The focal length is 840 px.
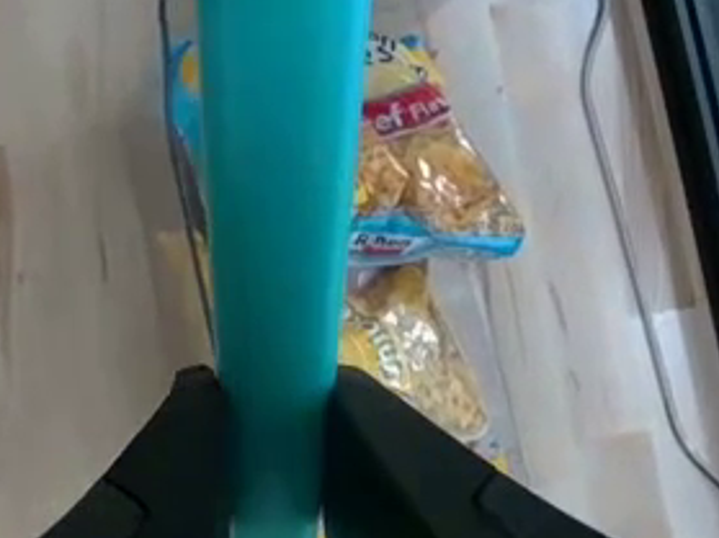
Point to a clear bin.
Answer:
[475, 328]

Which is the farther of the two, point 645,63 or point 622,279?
point 645,63

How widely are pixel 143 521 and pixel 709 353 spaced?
43.5 cm

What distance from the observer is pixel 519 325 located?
1.341ft

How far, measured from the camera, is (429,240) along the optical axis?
1.044 feet

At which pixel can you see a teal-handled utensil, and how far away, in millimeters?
(282, 150), 84 millimeters

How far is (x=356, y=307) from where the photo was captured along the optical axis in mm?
318

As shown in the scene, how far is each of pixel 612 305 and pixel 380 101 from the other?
176 millimetres

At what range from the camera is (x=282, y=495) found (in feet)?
0.34

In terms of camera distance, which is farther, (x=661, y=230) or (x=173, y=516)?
(x=661, y=230)

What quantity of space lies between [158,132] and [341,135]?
0.904 feet

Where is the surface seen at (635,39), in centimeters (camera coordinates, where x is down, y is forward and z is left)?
(-12.0, 47.2, -14.1)

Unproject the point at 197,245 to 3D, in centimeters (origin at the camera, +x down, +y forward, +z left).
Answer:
(-0.9, 33.2, 6.5)

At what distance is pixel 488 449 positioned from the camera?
13.39 inches

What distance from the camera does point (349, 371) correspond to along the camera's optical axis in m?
0.11

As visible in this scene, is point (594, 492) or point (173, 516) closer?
point (173, 516)

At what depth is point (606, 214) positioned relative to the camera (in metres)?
0.44

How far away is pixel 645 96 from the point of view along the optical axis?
468mm

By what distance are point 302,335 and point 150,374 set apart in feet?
0.81
